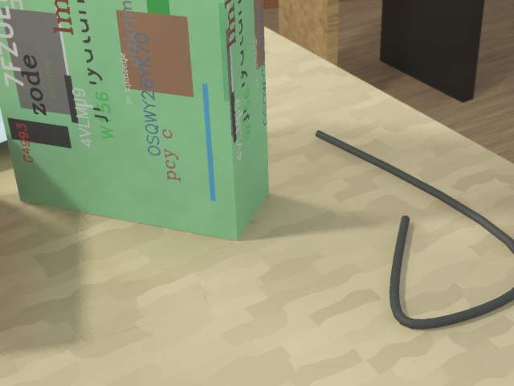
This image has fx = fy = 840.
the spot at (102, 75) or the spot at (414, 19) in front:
the spot at (102, 75)
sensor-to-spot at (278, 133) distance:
64.7 cm
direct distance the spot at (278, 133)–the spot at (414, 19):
212.6 cm
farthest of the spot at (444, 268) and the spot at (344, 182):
the spot at (344, 182)
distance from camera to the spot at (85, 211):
55.8 cm
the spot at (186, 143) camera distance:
50.1 cm
